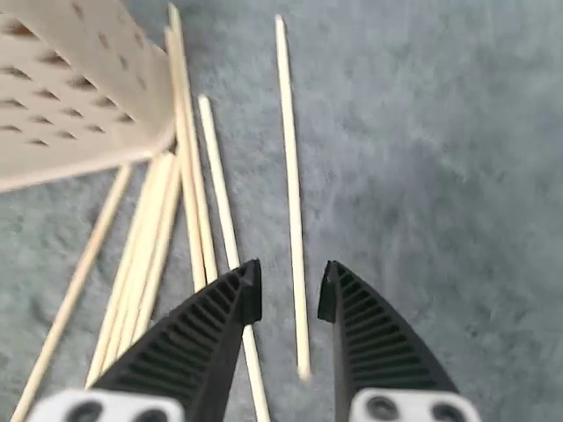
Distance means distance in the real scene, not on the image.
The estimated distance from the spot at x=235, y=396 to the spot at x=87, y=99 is 15.7 cm.
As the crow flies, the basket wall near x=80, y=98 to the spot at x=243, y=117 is 8.6 cm.
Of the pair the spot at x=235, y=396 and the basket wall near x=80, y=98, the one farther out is the spot at x=235, y=396.
